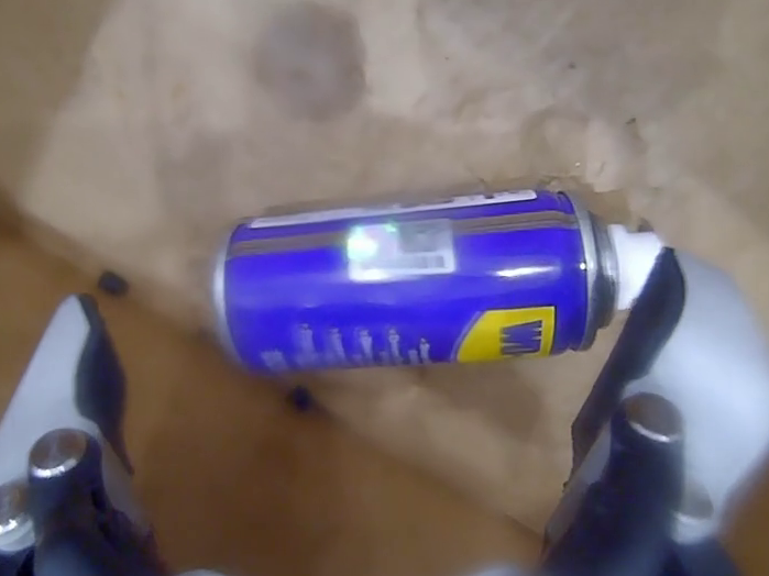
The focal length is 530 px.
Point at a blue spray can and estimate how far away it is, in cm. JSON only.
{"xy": [412, 290], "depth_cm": 12.7}
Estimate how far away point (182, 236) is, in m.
0.175
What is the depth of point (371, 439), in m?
0.202
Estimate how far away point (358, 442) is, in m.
0.198
